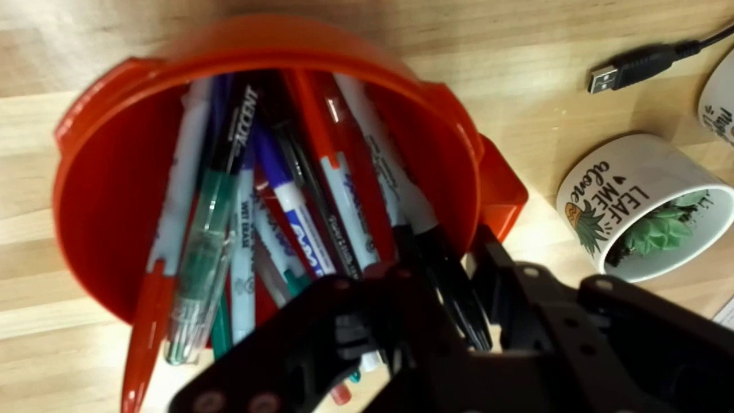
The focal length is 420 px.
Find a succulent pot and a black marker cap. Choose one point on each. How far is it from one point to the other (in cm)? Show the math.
Succulent pot: at (624, 184), depth ≈ 23.1 cm
Black marker cap: at (456, 291), depth ≈ 14.6 cm
Gap across the image ≈ 11.8 cm
Depth gap = 23.1 − 14.6 = 8.5 cm
Distance = √(gap across the image² + depth gap²) = √(11.8² + 8.5²) = 14.5 cm
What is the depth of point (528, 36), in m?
0.20
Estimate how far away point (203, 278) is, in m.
0.14
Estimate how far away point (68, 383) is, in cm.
31.2
